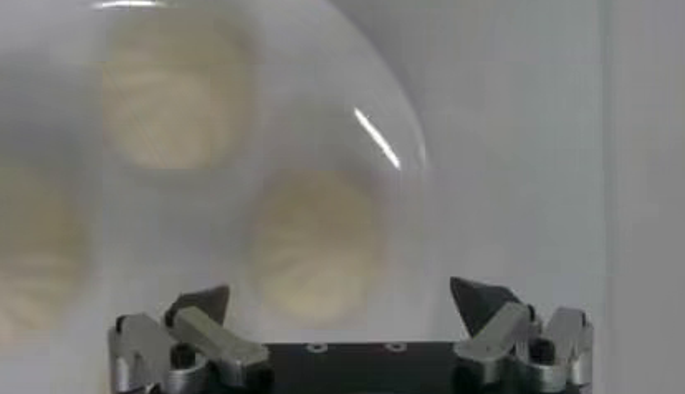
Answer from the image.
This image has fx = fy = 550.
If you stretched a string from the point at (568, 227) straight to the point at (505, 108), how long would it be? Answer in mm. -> Close to 106 millimetres.
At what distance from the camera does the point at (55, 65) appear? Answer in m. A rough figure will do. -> About 0.25 metres.
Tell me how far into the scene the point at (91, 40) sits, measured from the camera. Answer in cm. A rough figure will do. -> 26 centimetres, roughly.
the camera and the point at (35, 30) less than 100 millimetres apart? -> no
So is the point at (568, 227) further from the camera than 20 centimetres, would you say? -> yes
